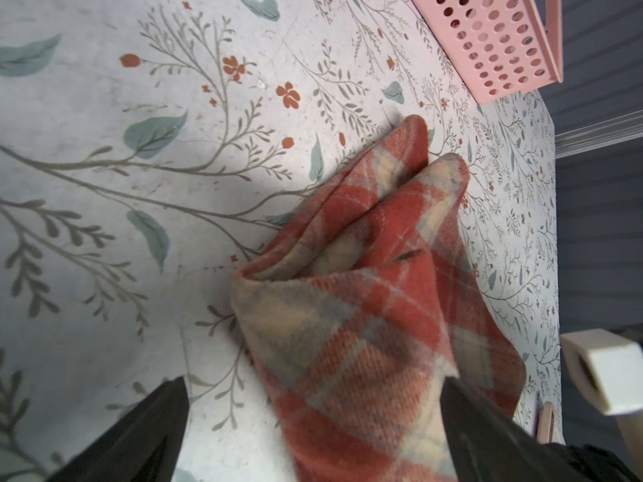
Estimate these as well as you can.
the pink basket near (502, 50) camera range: 30 cm
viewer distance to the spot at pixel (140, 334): 11 cm
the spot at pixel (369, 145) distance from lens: 22 cm
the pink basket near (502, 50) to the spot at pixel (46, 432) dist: 43 cm
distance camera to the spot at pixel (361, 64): 22 cm
